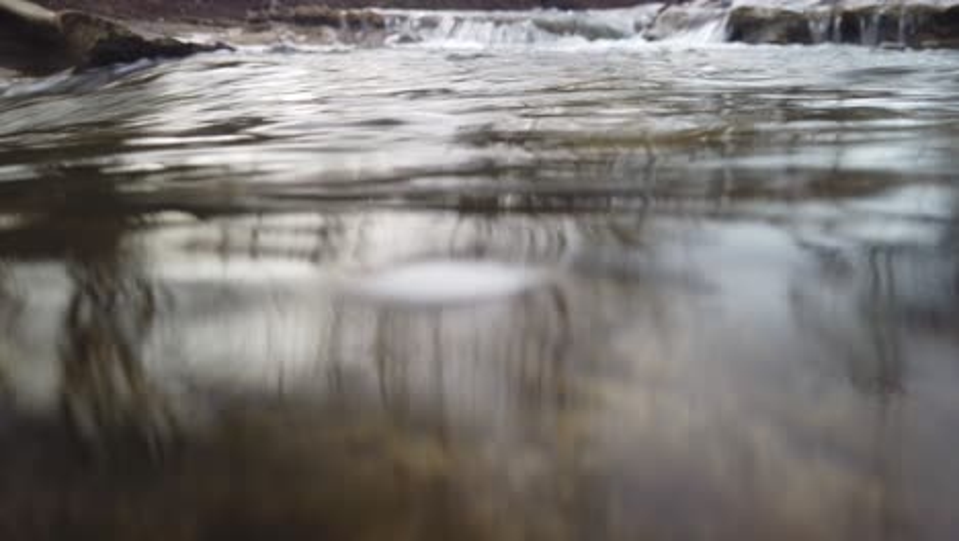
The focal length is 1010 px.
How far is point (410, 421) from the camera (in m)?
1.24
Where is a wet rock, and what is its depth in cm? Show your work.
Pixel: (119, 42)
Endpoints: (62, 33), (226, 48)
Apparent span = sqrt((226 - 62)^2 + (48 - 33)^2) = 165 px
True span ≈ 54.8 cm
Depth = focal length * true span / apparent span = 1010 * 54.8 / 165 = 335.4 cm
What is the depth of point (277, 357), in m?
1.28
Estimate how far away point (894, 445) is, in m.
1.22
